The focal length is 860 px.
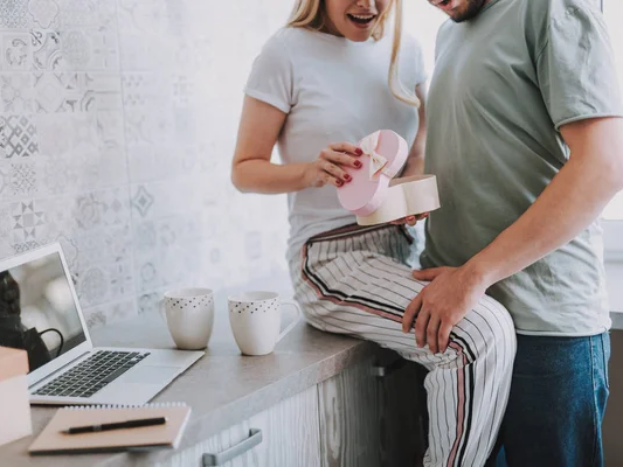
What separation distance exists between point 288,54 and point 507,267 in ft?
1.79

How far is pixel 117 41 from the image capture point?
1.63 m

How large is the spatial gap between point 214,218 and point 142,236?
0.23 metres

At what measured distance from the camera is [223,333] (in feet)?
5.12

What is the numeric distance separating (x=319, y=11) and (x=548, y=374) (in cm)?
75

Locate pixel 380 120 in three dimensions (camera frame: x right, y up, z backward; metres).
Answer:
(0.13, 0.21, -1.57)

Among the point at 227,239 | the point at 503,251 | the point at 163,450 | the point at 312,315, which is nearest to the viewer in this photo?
the point at 163,450

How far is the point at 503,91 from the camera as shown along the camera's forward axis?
1336mm

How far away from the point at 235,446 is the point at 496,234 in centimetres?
53

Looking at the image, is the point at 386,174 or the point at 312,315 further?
the point at 312,315

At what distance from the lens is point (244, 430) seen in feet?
4.09

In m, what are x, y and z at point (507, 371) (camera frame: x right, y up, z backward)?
(0.30, -0.21, -1.32)

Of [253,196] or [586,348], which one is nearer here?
[586,348]

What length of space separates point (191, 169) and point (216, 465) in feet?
2.65

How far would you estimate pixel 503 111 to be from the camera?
52.7 inches

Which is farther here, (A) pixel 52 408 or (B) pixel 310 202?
(B) pixel 310 202

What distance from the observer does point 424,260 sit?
5.08 ft

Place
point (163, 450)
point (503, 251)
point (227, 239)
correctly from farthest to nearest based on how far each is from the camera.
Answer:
point (227, 239) → point (503, 251) → point (163, 450)

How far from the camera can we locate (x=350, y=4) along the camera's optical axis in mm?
1498

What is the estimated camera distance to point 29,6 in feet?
4.81

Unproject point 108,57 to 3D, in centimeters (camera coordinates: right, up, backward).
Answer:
(-38, 33, -162)

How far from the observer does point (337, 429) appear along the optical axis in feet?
4.76

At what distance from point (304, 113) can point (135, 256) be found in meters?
0.46
